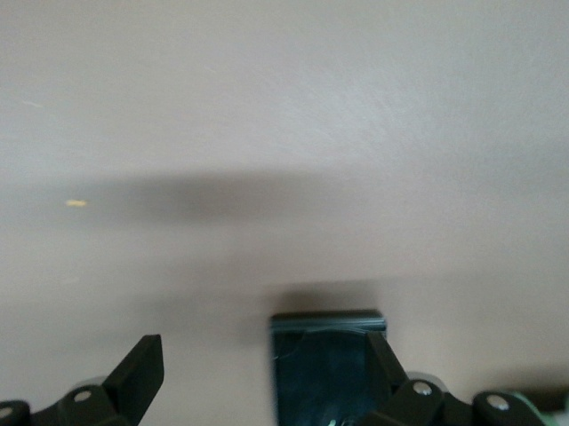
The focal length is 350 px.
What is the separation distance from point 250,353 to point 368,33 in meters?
0.207

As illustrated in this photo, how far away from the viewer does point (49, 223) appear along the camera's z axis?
0.679ft

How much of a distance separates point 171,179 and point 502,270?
0.698ft

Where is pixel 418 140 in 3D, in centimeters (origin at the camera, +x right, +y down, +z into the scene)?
(7.7, -4.3, 20.1)

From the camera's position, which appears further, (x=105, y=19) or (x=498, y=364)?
(x=498, y=364)

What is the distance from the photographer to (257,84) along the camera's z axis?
0.194 meters

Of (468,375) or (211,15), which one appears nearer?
(211,15)

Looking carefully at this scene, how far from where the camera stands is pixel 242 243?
211 mm

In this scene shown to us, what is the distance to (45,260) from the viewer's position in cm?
21.1

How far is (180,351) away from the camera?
8.80 inches

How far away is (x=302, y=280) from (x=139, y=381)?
4.45 inches

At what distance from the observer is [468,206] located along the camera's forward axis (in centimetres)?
20.8

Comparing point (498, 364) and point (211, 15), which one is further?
point (498, 364)

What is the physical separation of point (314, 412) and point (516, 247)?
165mm

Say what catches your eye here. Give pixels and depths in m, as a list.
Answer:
- small black nearly square phone [321, 359]: 0.213 m

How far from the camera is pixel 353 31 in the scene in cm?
18.9

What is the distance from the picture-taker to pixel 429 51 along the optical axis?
0.628 feet

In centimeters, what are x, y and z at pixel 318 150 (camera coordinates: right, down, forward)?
(1.9, -3.7, 20.1)
